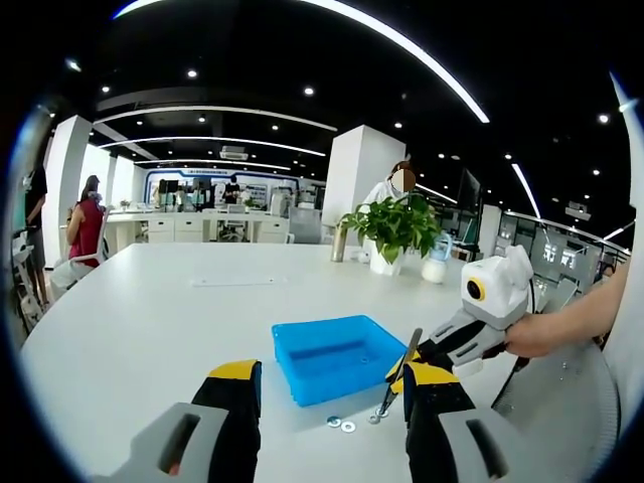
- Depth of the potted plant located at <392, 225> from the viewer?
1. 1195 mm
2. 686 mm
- 2
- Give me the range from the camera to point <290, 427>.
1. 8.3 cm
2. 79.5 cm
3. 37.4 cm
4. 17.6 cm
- 4
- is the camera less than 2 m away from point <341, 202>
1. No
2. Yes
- 1
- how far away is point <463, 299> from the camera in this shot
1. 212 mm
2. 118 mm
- 1
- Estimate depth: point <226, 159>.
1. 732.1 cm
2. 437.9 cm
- 2
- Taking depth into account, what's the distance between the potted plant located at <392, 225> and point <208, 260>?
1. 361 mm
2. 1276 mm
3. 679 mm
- 3
